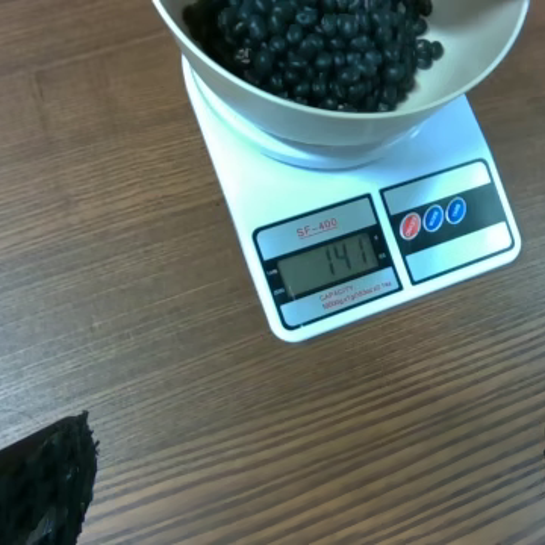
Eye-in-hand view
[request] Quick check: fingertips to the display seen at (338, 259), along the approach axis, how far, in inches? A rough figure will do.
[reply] About 7 in
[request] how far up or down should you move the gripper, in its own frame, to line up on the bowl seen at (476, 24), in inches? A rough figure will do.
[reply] Up 3 in
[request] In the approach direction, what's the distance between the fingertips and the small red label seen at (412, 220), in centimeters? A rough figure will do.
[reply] About 19 cm
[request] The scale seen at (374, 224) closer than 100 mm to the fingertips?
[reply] No
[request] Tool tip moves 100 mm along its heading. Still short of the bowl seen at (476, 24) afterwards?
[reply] Yes
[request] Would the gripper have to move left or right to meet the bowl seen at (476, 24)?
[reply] Right
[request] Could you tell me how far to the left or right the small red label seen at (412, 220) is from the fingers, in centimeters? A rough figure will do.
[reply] Right 4 cm
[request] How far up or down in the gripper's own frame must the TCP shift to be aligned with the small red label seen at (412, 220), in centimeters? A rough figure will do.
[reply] Down 2 cm
